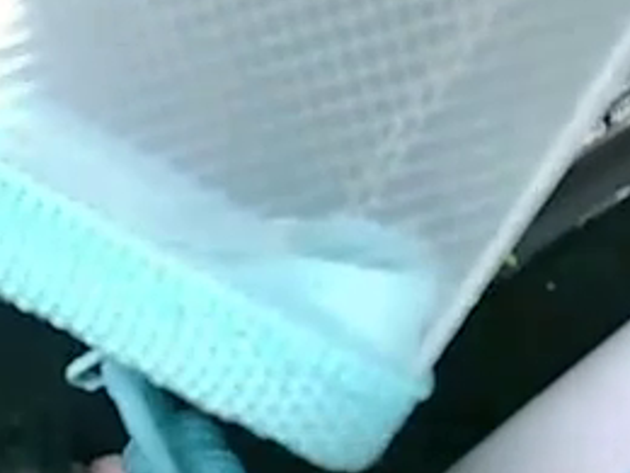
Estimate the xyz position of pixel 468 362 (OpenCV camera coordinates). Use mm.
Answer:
(17, 14, 128)

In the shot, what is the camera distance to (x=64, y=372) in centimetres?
12.8

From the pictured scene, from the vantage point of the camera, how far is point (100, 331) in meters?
0.096

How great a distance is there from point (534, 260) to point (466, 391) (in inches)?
0.67

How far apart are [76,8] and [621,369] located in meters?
0.066

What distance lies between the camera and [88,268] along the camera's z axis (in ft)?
0.315

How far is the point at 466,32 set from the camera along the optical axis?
4.45 inches

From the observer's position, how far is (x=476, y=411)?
0.428 ft

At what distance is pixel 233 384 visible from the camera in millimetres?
97

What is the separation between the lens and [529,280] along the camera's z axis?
0.411 feet

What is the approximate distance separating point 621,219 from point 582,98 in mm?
15

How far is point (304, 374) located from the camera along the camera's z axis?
0.097 metres

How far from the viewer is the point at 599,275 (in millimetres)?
126

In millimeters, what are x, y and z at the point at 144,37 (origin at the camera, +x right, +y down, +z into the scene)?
(-17, -20, 111)

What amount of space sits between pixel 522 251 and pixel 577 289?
1.0cm

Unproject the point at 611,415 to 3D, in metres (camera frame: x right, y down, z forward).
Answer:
(0.029, 0.018, 0.117)
